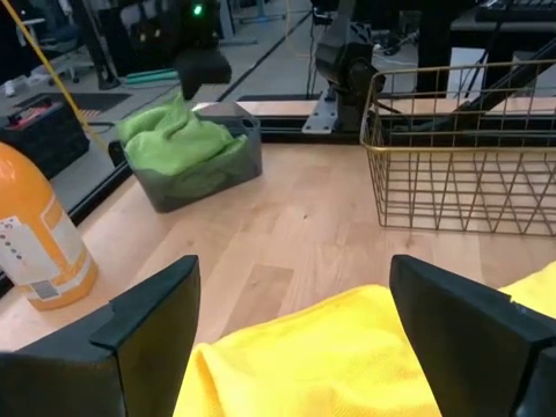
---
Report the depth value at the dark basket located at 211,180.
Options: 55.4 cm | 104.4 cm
55.4 cm
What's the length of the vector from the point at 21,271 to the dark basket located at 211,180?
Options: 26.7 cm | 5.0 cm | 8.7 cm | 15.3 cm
26.7 cm
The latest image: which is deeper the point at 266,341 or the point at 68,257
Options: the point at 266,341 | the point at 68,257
the point at 68,257
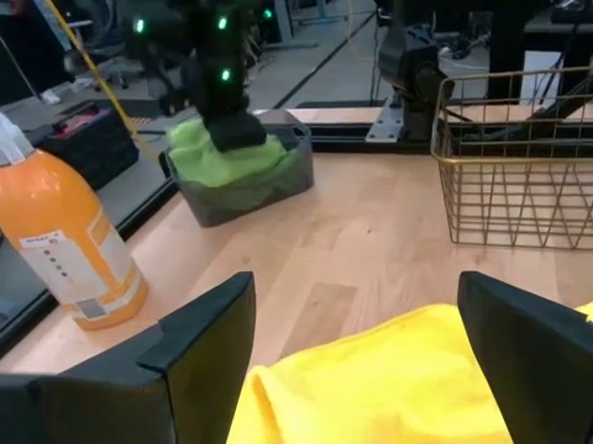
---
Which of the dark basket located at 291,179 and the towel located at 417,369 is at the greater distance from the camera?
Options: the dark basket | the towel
the dark basket
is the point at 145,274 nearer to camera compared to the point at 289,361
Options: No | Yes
No
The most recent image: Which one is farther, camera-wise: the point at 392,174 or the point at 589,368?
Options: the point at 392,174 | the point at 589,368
the point at 392,174
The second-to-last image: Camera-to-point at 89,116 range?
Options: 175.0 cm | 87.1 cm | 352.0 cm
352.0 cm
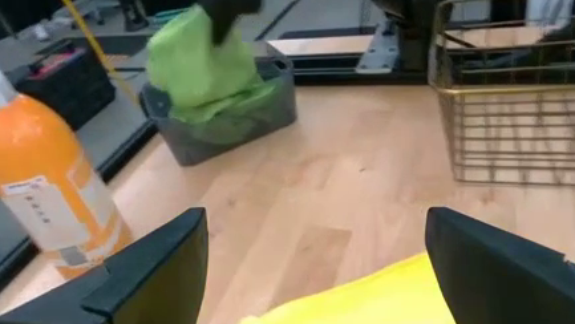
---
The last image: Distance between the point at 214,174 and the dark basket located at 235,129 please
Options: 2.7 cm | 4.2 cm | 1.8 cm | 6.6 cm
6.6 cm
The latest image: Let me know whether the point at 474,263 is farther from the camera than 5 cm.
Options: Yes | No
Yes
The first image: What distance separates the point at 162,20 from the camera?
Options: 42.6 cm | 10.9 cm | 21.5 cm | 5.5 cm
42.6 cm
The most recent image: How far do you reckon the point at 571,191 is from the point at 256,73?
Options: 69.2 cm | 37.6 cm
37.6 cm
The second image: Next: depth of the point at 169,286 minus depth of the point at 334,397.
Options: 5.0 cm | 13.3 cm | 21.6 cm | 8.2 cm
21.6 cm
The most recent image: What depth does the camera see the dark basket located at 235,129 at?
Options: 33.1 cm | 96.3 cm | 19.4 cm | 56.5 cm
56.5 cm
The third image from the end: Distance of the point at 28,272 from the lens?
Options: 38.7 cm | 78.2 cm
38.7 cm
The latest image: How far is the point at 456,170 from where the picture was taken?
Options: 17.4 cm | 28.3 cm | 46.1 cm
46.1 cm
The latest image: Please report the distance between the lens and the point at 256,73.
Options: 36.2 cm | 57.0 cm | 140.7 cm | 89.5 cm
57.0 cm
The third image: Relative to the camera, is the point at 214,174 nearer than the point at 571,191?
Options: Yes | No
No
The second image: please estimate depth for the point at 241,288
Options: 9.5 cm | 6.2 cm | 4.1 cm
9.5 cm
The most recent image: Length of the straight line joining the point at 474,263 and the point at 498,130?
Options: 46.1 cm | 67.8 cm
46.1 cm
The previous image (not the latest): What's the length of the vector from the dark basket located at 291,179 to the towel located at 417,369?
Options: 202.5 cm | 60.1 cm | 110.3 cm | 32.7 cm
32.7 cm
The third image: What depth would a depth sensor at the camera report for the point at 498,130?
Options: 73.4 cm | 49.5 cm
49.5 cm
